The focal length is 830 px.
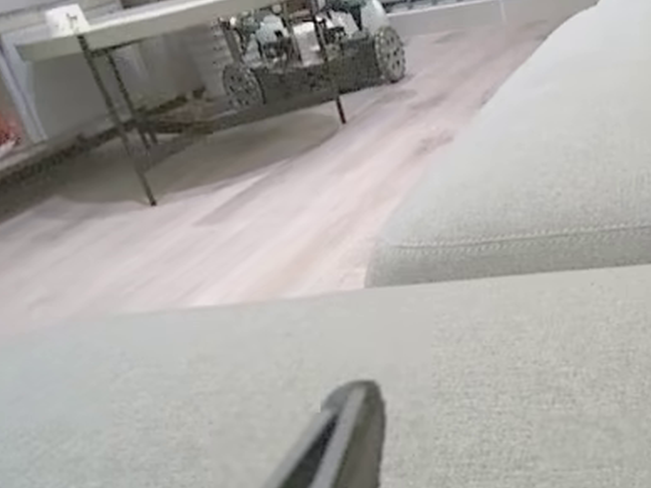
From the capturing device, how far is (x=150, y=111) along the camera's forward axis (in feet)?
10.786

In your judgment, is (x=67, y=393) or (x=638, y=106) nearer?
(x=67, y=393)

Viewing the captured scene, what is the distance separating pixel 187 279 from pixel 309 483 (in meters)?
1.789

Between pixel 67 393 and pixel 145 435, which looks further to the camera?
pixel 67 393

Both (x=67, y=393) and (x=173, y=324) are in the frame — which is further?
(x=173, y=324)

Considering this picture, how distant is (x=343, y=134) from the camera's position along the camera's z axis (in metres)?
2.737

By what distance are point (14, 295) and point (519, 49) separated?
7.128 ft

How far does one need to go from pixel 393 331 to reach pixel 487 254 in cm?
23.3

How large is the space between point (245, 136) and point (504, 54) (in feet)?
3.537

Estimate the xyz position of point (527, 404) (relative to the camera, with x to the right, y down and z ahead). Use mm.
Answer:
(86, 70, 349)

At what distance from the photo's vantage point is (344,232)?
6.114 ft

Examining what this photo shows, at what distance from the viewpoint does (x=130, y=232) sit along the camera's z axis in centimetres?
229.6

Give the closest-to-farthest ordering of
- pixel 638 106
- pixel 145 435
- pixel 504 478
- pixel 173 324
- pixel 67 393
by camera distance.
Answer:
pixel 504 478 < pixel 145 435 < pixel 67 393 < pixel 173 324 < pixel 638 106

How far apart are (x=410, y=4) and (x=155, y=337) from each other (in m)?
4.121

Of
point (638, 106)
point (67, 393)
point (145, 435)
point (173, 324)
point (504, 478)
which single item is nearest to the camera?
point (504, 478)

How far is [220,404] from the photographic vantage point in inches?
17.54

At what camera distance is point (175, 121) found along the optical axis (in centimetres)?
315.7

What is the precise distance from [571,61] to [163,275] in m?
1.098

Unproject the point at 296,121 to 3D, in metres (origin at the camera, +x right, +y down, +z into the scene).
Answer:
(-0.089, -0.421, 3.056)

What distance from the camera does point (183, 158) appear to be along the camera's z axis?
295.0cm

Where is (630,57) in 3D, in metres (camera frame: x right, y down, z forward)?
(0.383, -0.242, 1.027)

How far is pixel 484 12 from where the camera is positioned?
415.8 cm

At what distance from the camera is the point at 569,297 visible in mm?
445
